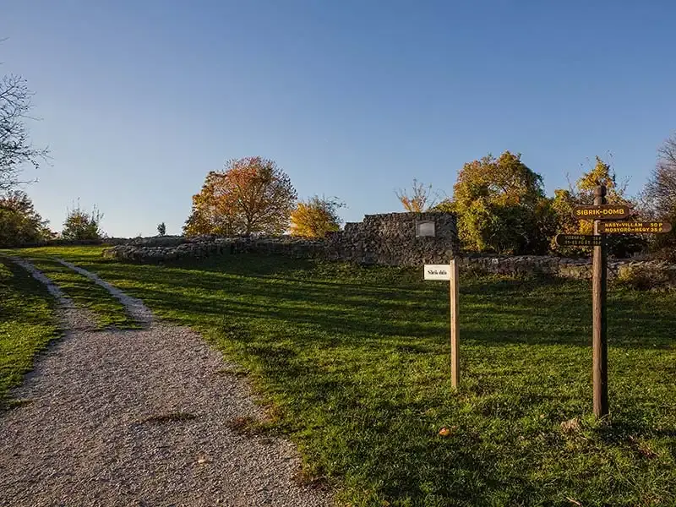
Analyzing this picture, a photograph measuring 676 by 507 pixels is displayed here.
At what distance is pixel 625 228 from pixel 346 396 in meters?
3.21

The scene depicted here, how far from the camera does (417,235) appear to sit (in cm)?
1736

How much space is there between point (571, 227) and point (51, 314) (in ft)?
49.2

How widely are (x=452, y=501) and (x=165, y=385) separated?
13.8 feet

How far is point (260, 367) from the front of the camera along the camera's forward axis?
22.6ft

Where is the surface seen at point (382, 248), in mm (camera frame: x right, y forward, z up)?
(1555, 17891, 193)

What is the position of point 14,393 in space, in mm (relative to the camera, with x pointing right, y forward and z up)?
(-3881, 6129, -1679)

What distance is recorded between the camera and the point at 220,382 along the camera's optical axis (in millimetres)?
6457

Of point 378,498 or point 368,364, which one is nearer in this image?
point 378,498

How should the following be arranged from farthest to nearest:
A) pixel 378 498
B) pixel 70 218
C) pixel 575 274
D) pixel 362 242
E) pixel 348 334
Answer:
pixel 70 218 → pixel 362 242 → pixel 575 274 → pixel 348 334 → pixel 378 498

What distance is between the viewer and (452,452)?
4.14 m

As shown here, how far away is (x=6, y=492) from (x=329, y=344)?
4.92 meters

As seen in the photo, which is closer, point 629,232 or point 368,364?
point 629,232

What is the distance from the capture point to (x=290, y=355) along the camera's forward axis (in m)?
7.53

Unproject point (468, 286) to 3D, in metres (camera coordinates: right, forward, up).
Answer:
(3.48, 13.62, -0.87)

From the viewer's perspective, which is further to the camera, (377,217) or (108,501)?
(377,217)

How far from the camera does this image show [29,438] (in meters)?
4.84

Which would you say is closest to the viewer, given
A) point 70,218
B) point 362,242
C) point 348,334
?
point 348,334

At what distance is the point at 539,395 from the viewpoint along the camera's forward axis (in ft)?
17.6

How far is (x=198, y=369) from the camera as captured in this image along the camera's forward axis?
7059mm

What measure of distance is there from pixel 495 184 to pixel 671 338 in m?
23.2

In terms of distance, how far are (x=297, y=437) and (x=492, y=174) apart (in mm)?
28338

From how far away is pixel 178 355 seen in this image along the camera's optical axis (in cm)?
784
